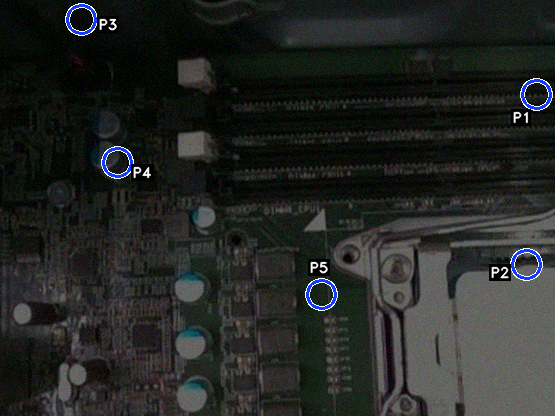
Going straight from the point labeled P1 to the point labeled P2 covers 5.3 cm.
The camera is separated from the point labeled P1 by 17.3 cm.
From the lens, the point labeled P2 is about 15.9 cm away.
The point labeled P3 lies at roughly 16.2 cm from the camera.
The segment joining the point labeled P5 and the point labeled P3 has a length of 9.9 cm.
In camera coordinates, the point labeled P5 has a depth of 16.6 cm.
